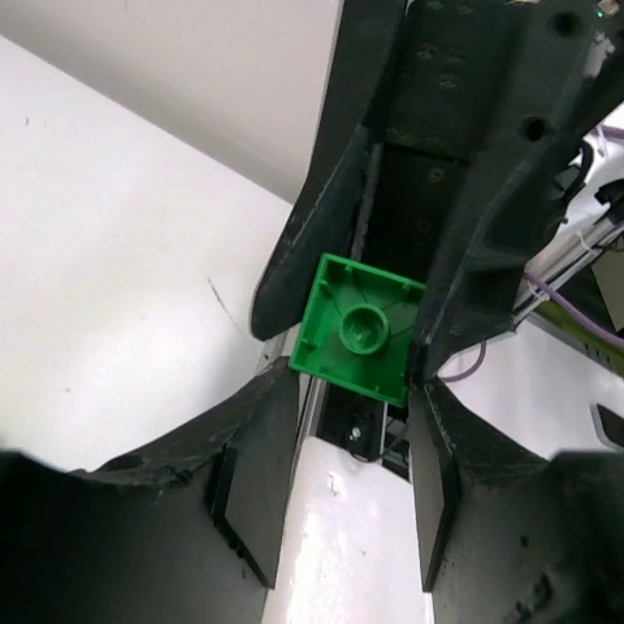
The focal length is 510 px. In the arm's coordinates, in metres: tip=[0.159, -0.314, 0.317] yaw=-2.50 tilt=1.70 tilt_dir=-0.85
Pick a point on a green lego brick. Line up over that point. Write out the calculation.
Green lego brick: at (356, 325)
Spot straight below the gripper: (352, 373)
Offset right in the image: about -0.006 m
Offset up in the image: about 0.006 m
Image right, in the arm's axes = (cos(yaw), sin(yaw)) = (cos(-2.50), sin(-2.50)) = (-0.801, -0.598)
Image up, in the arm's axes = (-sin(yaw), cos(yaw)) = (0.598, -0.801)
Move = offset right * image right + offset up * image up = -0.006 * (-0.801, -0.598) + 0.006 * (0.598, -0.801) = (0.008, -0.001) m
Target = tip + move = (0.159, -0.314) + (0.008, -0.001) = (0.167, -0.315) m
Length of the move = sqrt(0.008^2 + (-0.001)^2) = 0.008 m
Already lined up (within 0.02 m)? 0.008 < 0.02, so yes
